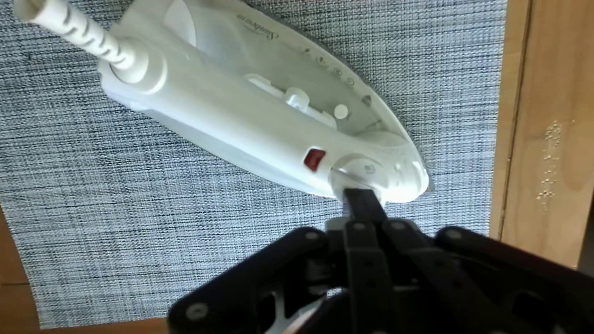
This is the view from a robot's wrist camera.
hey which is further back, point (513,272) or point (80,298) point (80,298)
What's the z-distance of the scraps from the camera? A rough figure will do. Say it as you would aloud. scraps not visible
